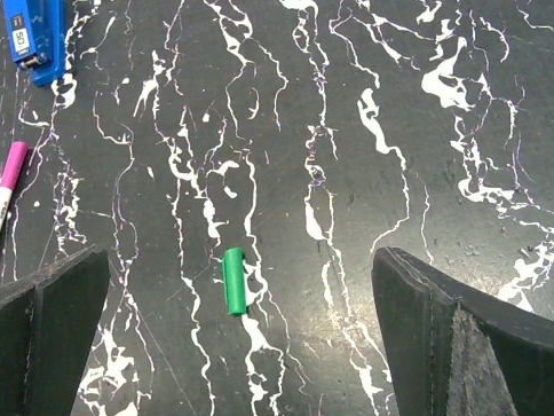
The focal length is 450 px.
<question>In this photo, which way should my eyes move to go from the blue stapler to the short green pen cap at (234, 281), left or right?
A: right
B: left</question>
<answer>A: right</answer>
<question>Which of the short green pen cap at (234, 281) or the blue stapler would come nearer the other if slid rightward in the camera's view?
A: the short green pen cap
B: the blue stapler</question>
<answer>B: the blue stapler</answer>
